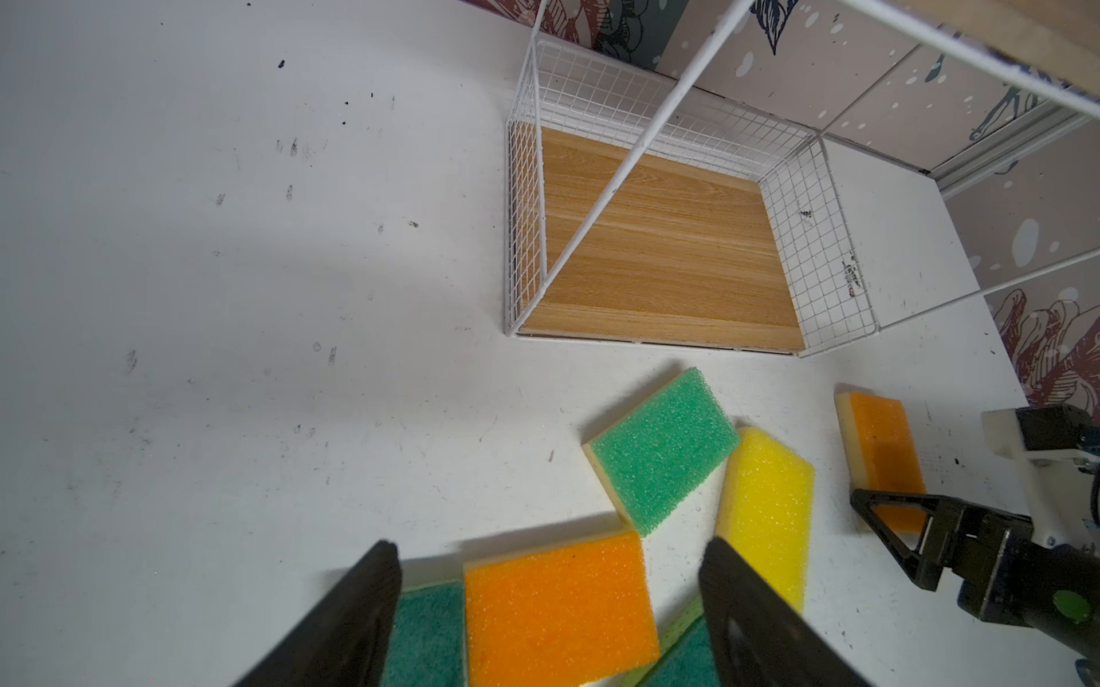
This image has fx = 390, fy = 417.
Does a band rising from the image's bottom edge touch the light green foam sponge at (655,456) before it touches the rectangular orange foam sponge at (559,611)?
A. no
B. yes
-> A
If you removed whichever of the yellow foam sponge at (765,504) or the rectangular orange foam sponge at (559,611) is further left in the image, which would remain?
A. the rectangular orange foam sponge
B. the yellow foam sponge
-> B
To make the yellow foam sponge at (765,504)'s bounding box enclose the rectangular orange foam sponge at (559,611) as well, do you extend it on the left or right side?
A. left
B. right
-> A
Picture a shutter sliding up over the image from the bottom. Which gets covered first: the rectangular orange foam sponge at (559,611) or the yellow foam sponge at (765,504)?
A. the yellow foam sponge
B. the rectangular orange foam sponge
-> B
